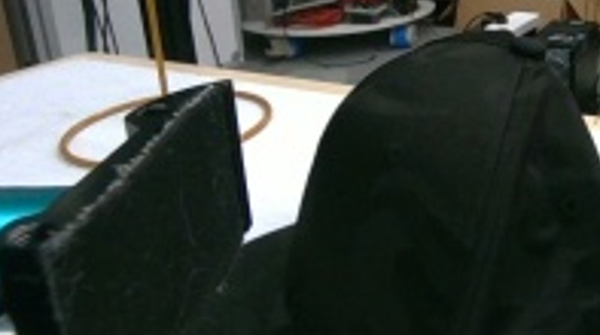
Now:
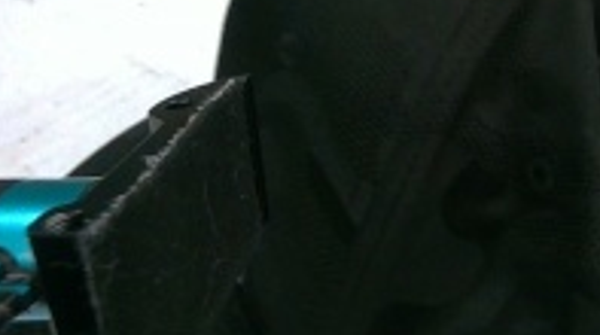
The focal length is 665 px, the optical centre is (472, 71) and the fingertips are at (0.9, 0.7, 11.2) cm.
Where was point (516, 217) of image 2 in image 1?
[561, 236]
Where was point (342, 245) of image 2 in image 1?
[461, 266]
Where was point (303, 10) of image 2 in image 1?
[399, 127]
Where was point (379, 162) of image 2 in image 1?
[478, 208]
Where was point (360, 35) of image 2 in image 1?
[446, 134]
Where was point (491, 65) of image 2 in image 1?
[530, 143]
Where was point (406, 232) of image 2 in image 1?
[500, 252]
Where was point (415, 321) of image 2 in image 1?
[510, 316]
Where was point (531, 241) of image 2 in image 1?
[574, 248]
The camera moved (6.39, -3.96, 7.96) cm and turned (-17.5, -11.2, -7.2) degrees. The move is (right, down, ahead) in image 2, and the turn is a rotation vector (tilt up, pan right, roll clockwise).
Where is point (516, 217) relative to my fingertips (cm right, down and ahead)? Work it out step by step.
Same point in image 1: (561, 236)
Lens distortion: small
Corrected for the turn = (561, 236) rotated by (17.5, 11.2, 7.2) degrees = (685, 50)
Parallax in x = 685 − 516 = 169 px
Pixels from centre = 685 − 472 = 213 px
Depth = (focal length × move right − pixels from centre × move ahead) / parallax = (665 × 6.39 − 213 × 7.96) / 169 = (4249.35 − 1695.48) / 169 = 2553.87 / 169 = 15.1 cm
Right of the camera = (x − centre x) × depth / focal length = (516 − 472) × 15.1 / 665 = 1.0 cm
Down from the camera = (y − centre y) × depth / focal length = (217 − 71) × 15.1 / 665 = 3.3 cm
Offset = (right, down, depth) − fingertips = (1.0, 3.3, 15.1) − (0.9, 0.7, 11.2) = (0.1, 2.6, 3.9) cm
Between the fingers? no
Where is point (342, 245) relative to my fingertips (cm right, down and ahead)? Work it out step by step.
Same point in image 1: (461, 266)
Lens distortion: small
Corrected for the turn = (461, 266) rotated by (17.5, 11.2, 7.2) degrees = (579, 64)
Parallax in x = 579 − 342 = 237 px
Pixels from centre = 579 − 472 = 107 px
Depth = (focal length × move right − pixels from centre × move ahead) / parallax = (665 × 6.39 − 107 × 7.96) / 237 = (4249.35 − 851.72) / 237 = 3397.63 / 237 = 14.3 cm
Right of the camera = (x − centre x) × depth / focal length = (342 − 472) × 14.3 / 665 = -2.8 cm
Down from the camera = (y − centre y) × depth / focal length = (245 − 71) × 14.3 / 665 = 3.7 cm
Offset = (right, down, depth) − fingertips = (-2.8, 3.7, 14.3) − (0.9, 0.7, 11.2) = (-3.7, 3.0, 3.1) cm
Between the fingers? no
